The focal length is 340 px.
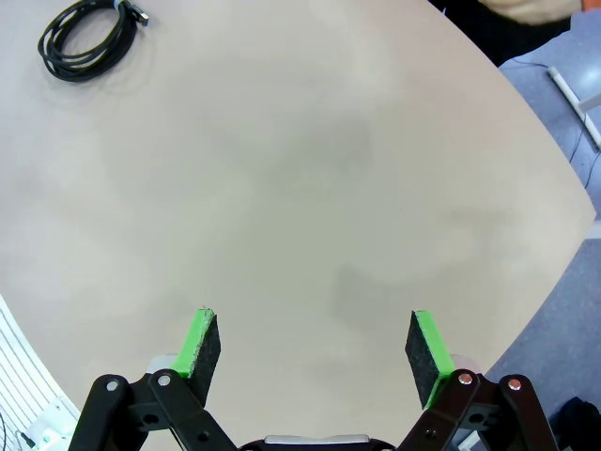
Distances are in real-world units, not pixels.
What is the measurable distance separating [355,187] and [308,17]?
189mm

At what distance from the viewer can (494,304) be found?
29.6cm

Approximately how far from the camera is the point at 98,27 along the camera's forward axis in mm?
301

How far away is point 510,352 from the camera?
46.47 inches

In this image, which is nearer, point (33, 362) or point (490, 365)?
point (490, 365)

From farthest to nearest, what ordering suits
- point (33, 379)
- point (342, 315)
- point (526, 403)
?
1. point (33, 379)
2. point (342, 315)
3. point (526, 403)

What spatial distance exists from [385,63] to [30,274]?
437 millimetres

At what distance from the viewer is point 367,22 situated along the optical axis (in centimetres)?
30.7

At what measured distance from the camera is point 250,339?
290 mm

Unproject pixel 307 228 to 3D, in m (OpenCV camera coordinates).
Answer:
(0.006, -0.004, 0.296)

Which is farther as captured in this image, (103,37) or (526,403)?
(103,37)

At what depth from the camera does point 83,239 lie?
29.0cm

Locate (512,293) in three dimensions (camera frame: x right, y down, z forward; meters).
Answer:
(0.215, 0.062, 0.297)

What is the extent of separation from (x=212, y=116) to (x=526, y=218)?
1.086 feet

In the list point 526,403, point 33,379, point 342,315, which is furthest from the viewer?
point 33,379

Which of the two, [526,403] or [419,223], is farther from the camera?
[419,223]

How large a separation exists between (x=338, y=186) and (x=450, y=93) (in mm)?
157

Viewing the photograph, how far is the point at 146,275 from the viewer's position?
290 millimetres

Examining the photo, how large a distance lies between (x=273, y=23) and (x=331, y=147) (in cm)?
15.1

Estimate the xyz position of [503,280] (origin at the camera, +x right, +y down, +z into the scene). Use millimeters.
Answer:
(203, 48, 298)

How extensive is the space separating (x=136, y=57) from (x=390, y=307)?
360 mm

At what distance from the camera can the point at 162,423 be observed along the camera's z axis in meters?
0.088

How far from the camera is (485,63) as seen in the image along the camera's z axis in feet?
1.012
